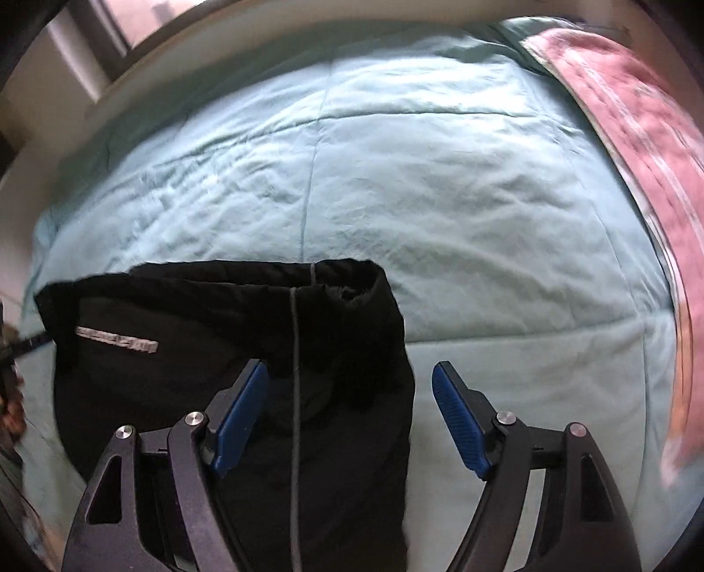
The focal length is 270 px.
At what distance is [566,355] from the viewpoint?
17.5 cm

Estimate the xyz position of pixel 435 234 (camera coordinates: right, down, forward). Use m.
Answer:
(0.077, -0.054, 0.238)

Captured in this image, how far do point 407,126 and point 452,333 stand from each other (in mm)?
260

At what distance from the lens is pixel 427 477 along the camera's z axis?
0.556 ft

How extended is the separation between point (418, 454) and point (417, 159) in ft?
0.955

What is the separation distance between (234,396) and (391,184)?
0.253 metres

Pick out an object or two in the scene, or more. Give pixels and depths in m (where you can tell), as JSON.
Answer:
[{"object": "pink patterned blanket", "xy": [637, 132]}, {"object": "garment", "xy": [198, 352]}, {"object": "teal quilt", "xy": [440, 176], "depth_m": 0.259}]

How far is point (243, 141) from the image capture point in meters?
0.345

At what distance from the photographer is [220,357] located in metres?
0.205

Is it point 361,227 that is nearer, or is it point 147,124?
point 361,227

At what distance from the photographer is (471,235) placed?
0.231m

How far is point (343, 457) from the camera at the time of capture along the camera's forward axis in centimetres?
17.8

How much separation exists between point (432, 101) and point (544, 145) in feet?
0.549

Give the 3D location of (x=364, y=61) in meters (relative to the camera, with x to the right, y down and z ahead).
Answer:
(0.022, -0.417, 0.354)

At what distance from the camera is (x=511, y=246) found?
219mm

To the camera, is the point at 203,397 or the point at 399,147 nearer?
the point at 203,397

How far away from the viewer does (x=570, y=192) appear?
22.1cm
